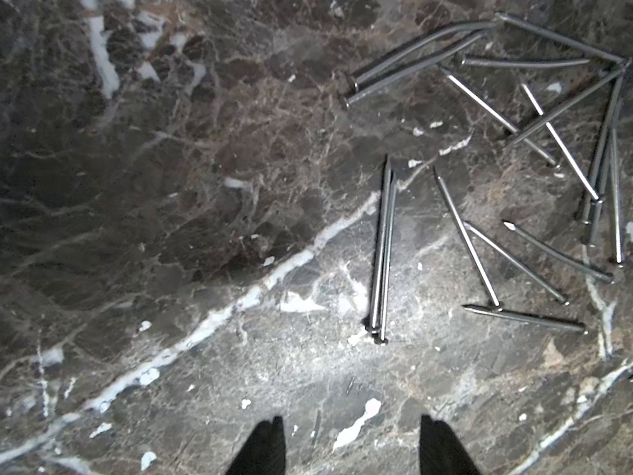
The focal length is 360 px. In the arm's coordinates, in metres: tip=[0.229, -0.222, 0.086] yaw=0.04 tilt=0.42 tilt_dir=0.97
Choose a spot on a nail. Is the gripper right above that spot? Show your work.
Nail: at (563, 300)
Where the gripper would land: (312, 328)
Gap right in the picture ≈ 0.131 m
Gap up in the picture ≈ 0.003 m
Picture right, in the arm's axes = (cos(yaw), sin(yaw)) = (cos(0.04), sin(0.04)) = (0.999, 0.040)
Picture up, in the arm's axes = (-sin(yaw), cos(yaw)) = (-0.040, 0.999)
Move = gap right × picture right + gap up × picture up = 0.131 × (0.999, 0.040) + 0.003 × (-0.040, 0.999) = (0.131, 0.008) m
Target = tip + move = (0.229, -0.222) + (0.131, 0.008) = (0.360, -0.214) m
Distance to move = √(0.131² + 0.008²) = 0.131 m
Lined up (within 0.02 m)? 0.131 ≥ 0.02, so no
